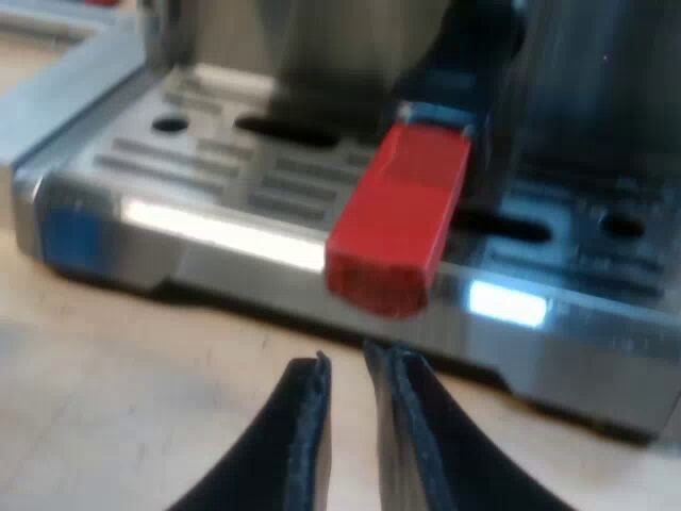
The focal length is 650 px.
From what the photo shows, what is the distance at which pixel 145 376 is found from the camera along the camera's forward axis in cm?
28.9

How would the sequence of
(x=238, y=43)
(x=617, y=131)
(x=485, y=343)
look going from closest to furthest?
(x=485, y=343) < (x=617, y=131) < (x=238, y=43)

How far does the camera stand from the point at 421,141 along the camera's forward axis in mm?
155

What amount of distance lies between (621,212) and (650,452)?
10.2cm

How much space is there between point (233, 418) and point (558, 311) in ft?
0.454

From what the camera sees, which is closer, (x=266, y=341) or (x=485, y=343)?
(x=485, y=343)

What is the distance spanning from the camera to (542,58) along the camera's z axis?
30.4cm

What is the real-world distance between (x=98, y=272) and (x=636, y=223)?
0.243m

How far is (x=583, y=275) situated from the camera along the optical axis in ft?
0.850

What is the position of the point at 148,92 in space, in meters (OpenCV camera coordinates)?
(-0.112, -0.097, 0.363)

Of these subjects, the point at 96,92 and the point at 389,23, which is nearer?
the point at 389,23

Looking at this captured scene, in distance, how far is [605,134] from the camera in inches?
12.45

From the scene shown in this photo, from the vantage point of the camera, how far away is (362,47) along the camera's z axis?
1.074 ft

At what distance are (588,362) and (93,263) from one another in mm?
219

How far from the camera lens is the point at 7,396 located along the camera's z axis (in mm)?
280

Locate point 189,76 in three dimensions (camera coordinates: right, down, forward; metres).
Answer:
(-0.090, -0.108, 0.369)

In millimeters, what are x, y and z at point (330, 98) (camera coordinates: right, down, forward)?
(-11, -91, 352)

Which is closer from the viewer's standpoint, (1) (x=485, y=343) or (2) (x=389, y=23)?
(1) (x=485, y=343)

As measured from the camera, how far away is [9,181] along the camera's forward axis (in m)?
0.320

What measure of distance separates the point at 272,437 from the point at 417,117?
0.093 metres

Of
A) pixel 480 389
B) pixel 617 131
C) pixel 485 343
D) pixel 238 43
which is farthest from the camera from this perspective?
pixel 238 43

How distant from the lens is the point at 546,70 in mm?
307

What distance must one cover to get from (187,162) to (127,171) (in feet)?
0.091
